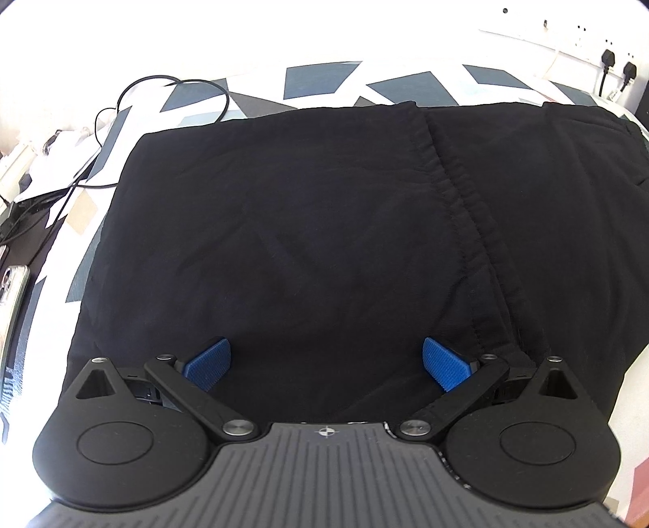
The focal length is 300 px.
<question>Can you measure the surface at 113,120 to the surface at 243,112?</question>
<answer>11.1 inches</answer>
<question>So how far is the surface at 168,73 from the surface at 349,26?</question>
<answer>11.4 inches</answer>
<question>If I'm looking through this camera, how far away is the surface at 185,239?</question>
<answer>7.1 inches</answer>
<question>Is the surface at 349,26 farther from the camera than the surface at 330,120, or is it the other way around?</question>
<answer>the surface at 349,26</answer>
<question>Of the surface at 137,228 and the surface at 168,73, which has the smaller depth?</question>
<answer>the surface at 137,228</answer>
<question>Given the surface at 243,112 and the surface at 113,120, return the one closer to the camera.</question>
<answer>the surface at 243,112</answer>
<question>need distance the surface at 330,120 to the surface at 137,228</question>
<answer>6.6 inches</answer>
